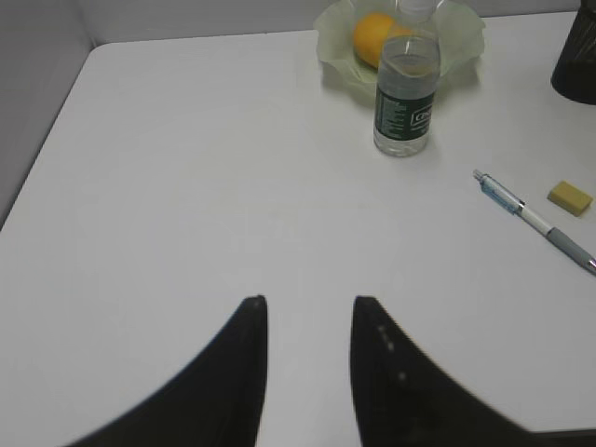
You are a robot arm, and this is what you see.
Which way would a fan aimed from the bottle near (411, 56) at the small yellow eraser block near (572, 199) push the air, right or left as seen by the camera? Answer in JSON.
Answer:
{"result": "right"}
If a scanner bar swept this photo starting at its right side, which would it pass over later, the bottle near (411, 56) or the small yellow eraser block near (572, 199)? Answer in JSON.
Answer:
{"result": "the bottle"}
